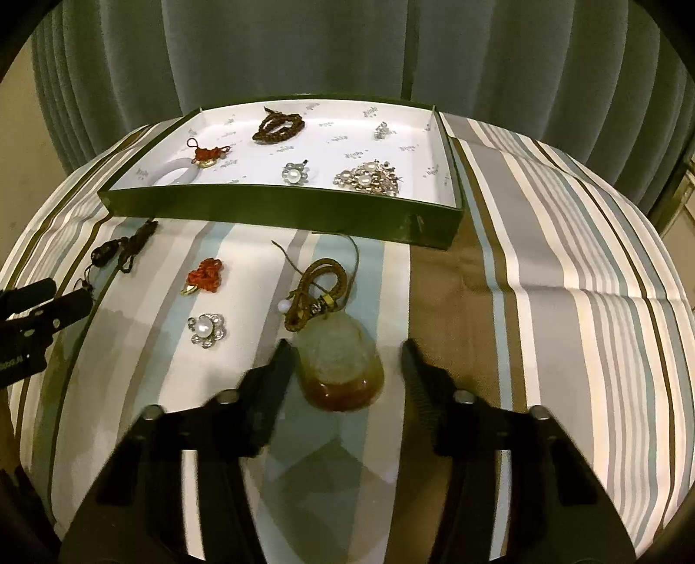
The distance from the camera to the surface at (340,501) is 3 inches.
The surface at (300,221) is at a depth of 7 inches.
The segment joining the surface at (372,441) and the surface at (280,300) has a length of 3 inches.
